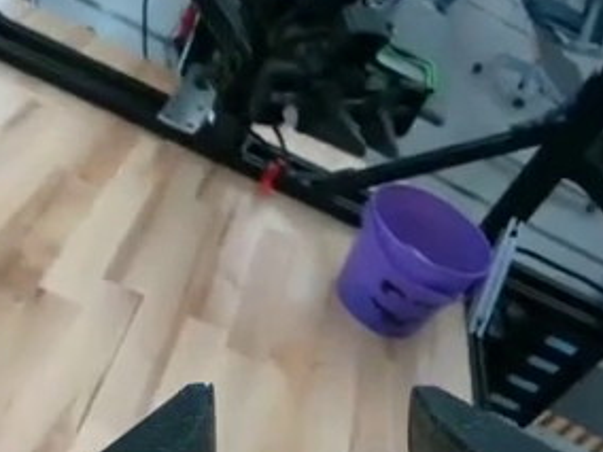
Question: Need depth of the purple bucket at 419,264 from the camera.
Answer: 67.5cm

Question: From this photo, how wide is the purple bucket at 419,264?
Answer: 12.6cm

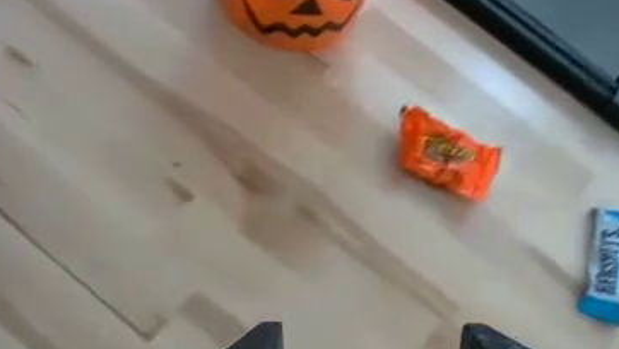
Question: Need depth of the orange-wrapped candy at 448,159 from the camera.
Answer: 38.5cm

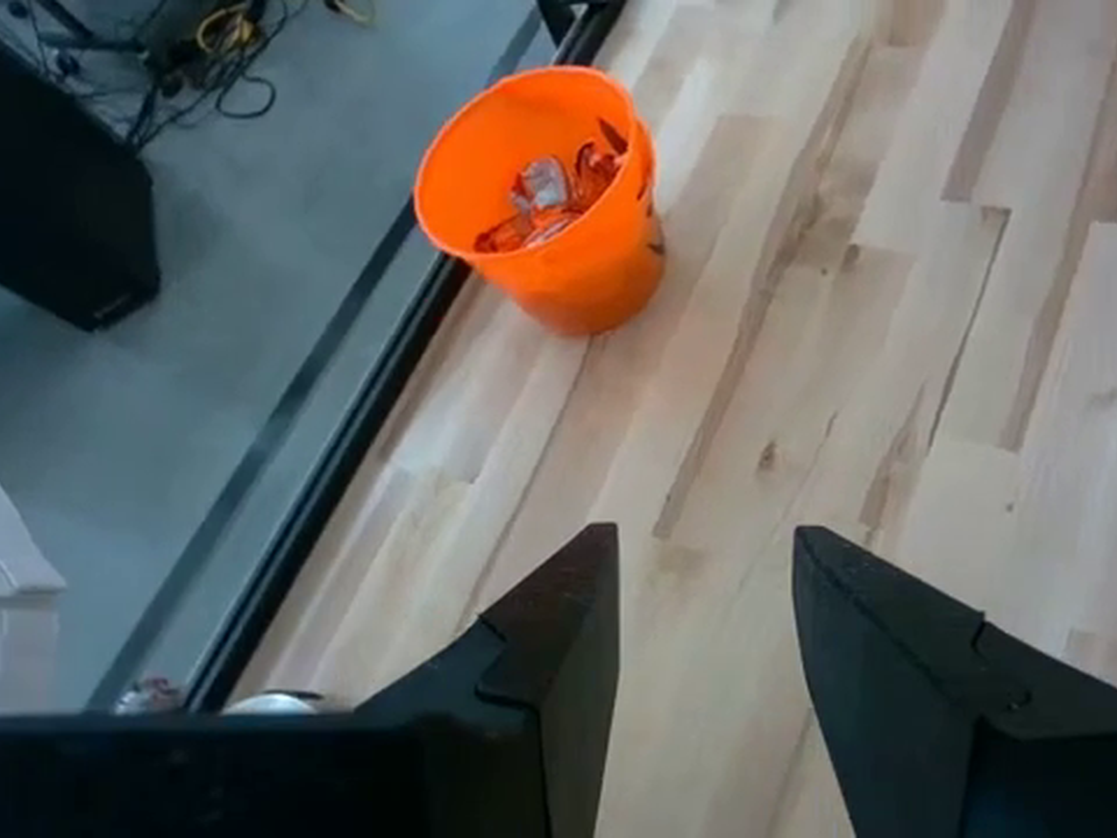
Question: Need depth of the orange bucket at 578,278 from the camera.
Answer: 45.5cm

